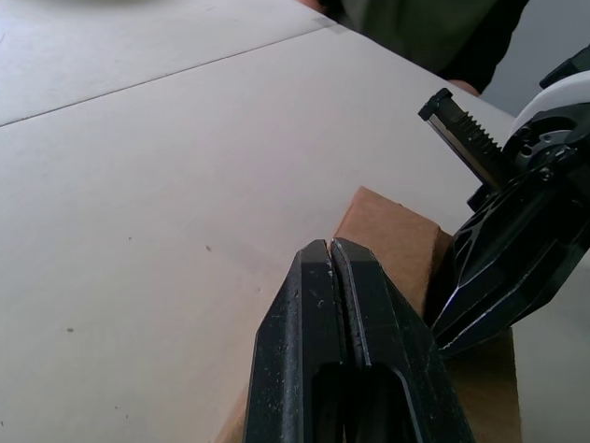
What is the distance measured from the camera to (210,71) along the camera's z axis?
304 millimetres

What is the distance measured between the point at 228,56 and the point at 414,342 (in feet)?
1.085

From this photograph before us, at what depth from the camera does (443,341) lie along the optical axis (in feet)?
0.329

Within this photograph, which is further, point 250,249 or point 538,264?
point 250,249

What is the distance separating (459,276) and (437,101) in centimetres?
7.3

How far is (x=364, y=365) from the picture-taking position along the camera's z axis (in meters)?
0.058

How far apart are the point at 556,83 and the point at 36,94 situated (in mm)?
268

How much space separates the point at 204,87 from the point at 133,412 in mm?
236

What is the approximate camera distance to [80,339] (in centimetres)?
13.2

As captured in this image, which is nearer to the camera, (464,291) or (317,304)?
(317,304)

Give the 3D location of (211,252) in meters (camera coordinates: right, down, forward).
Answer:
(-0.040, 0.015, 0.179)

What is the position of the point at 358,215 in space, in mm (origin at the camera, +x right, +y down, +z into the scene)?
(22, -2, 126)

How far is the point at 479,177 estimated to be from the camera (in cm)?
14.3

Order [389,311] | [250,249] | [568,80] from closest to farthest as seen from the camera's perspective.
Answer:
[389,311]
[568,80]
[250,249]

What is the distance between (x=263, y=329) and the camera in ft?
0.216

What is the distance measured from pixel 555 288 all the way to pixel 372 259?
0.214ft

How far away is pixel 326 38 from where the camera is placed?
458 mm

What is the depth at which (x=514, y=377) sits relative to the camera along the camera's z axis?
3.89 inches

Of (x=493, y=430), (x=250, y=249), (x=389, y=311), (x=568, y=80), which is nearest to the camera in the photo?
(x=389, y=311)

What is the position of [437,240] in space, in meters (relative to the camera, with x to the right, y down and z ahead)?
(0.050, 0.007, 0.129)

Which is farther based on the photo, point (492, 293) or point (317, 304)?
point (492, 293)

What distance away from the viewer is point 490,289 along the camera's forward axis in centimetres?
10.4
